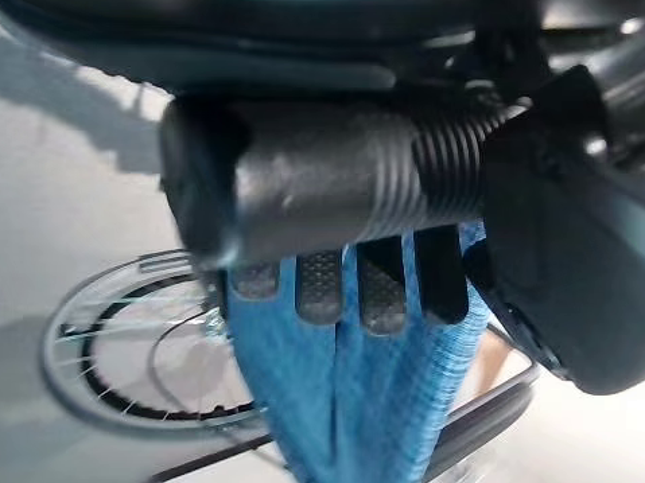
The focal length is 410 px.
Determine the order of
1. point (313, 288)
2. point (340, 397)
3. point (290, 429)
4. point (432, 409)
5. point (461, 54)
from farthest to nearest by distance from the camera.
point (290, 429), point (340, 397), point (432, 409), point (313, 288), point (461, 54)

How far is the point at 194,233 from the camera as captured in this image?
64 mm

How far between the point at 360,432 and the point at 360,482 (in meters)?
0.053

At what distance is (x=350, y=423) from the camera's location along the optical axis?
1.042 feet

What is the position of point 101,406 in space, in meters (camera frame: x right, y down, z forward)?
(-0.509, 0.383, 0.962)

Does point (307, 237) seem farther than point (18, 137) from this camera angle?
No

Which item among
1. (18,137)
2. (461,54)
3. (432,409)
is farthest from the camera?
(18,137)

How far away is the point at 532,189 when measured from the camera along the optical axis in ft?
0.196

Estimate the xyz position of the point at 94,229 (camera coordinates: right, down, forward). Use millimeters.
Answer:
(-425, -23, 791)

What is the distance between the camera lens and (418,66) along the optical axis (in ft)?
0.196

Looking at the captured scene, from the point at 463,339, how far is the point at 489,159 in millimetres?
169

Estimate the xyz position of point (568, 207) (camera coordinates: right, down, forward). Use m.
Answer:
(0.034, -0.005, 0.055)

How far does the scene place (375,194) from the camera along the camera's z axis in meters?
0.064

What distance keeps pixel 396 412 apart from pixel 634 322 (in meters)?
0.227

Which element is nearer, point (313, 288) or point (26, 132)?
point (313, 288)

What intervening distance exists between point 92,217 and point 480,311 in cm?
76.8

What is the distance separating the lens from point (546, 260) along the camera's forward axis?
0.063m

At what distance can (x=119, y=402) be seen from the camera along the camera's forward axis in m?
0.988

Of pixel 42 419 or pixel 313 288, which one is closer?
pixel 313 288

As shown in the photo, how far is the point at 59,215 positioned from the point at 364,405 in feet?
2.267

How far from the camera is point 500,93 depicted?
61 millimetres

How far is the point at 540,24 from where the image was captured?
2.08 inches
